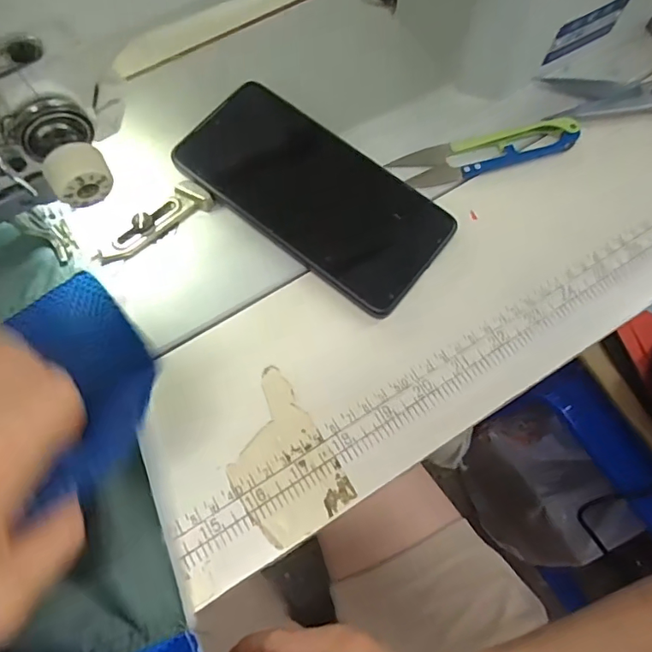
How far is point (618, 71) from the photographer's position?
13.38 inches

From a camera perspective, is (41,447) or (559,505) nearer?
(41,447)

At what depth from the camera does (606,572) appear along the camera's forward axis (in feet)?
2.599

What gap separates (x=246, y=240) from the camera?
304 mm

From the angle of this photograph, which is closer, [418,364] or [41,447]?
[41,447]

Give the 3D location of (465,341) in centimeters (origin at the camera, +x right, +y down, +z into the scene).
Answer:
(7.8, 0.9, 28.7)

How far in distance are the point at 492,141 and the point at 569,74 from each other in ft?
0.256

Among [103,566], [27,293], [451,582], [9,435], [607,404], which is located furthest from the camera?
[607,404]

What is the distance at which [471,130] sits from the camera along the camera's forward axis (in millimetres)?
322

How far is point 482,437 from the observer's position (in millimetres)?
764

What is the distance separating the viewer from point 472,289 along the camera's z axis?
0.299 meters

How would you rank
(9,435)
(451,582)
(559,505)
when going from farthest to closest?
1. (559,505)
2. (451,582)
3. (9,435)

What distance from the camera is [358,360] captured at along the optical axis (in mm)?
283

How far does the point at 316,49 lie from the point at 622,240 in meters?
0.233

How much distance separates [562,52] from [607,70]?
0.042 m

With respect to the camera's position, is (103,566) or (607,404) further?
(607,404)

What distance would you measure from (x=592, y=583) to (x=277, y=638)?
2.595ft

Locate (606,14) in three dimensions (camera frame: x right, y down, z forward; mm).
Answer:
(169, -187, 309)

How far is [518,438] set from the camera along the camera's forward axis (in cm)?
70.6

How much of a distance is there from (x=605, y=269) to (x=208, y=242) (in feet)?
0.767

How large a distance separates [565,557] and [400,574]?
17.10 inches

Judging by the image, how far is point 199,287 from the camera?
296 mm

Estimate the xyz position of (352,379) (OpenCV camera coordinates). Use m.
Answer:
(0.014, 0.029, 0.279)
